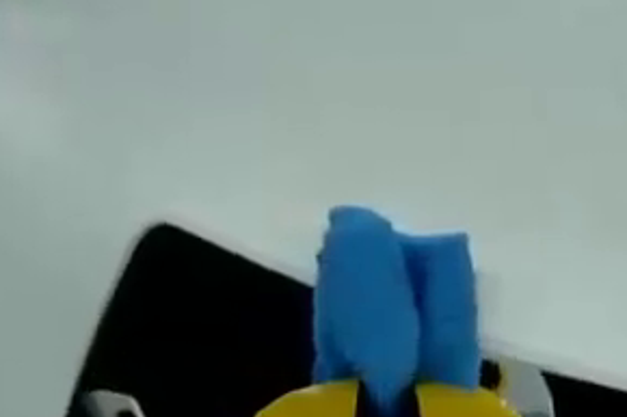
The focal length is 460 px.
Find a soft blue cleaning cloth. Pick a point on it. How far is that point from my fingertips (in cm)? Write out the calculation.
Where the fingertips would meet: at (402, 365), depth ≈ 12.8 cm
Soft blue cleaning cloth: at (394, 292), depth ≈ 10.9 cm
Ahead = object depth - fingertip depth = 10.9 - 12.8 = -1.9 cm
Right of the fingertips ≈ -0.4 cm
Down from the fingertips ≈ -2.8 cm
Straight-line distance = √(ahead² + right² + down²) = √((-1.9)² + (-0.4)² + (-2.8)²) = 3.4 cm
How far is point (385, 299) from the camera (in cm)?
10.8
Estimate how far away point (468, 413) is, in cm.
8.7
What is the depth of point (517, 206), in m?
0.147
